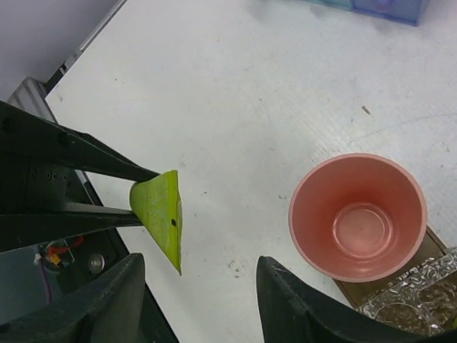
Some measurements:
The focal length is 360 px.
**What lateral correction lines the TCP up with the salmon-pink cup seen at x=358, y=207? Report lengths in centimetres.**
Probably 15.6 cm right.

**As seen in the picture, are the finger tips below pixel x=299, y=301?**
No.

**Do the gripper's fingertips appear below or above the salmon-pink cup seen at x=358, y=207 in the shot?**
In the shot, the gripper's fingertips are below the salmon-pink cup seen at x=358, y=207.

